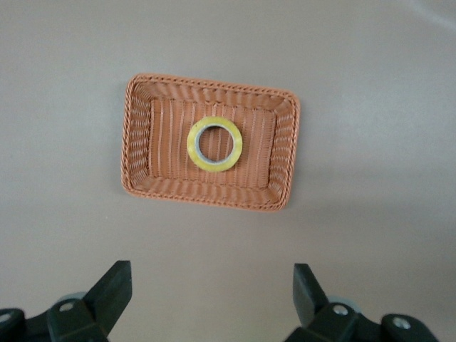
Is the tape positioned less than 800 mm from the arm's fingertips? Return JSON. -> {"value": true}
